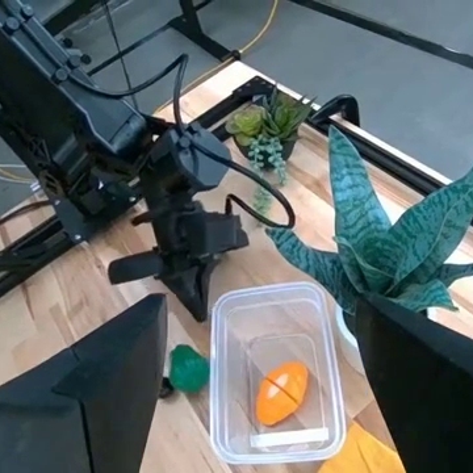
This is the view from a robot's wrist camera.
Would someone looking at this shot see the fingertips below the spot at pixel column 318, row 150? yes
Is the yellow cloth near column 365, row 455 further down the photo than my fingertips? yes
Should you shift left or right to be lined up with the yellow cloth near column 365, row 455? right
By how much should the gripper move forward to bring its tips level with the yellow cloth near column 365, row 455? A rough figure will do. 0.21m
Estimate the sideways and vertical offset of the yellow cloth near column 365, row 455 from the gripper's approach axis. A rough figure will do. right by 0.12m, then down by 0.28m
